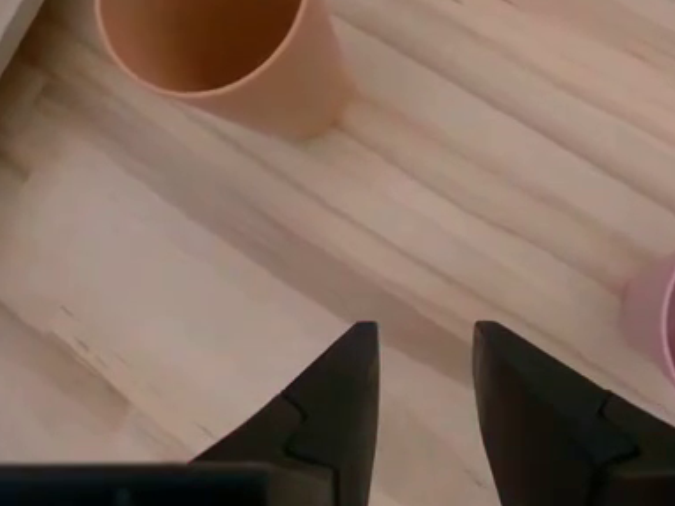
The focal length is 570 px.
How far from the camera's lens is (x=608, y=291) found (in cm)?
28.8

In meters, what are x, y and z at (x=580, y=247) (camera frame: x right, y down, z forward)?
(0.129, -0.003, 0.293)

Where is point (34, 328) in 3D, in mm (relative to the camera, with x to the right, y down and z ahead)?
(-187, 47, 369)

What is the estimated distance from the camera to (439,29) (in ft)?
1.04

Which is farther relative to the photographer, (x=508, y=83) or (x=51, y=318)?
(x=51, y=318)

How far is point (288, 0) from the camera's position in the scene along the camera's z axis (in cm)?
28.2

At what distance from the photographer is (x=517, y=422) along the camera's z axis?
8.1 centimetres

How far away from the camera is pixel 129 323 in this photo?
354 mm

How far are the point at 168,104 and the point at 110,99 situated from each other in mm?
40

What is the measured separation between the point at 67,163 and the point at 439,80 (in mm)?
235

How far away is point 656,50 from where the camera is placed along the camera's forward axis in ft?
0.95

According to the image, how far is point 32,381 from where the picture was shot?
36.7cm

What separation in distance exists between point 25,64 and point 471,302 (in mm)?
320

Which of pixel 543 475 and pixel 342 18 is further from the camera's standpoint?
pixel 342 18

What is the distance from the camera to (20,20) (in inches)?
13.22

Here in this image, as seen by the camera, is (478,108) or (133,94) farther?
(133,94)

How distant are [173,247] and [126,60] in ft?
0.48

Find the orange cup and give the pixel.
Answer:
[212,22]
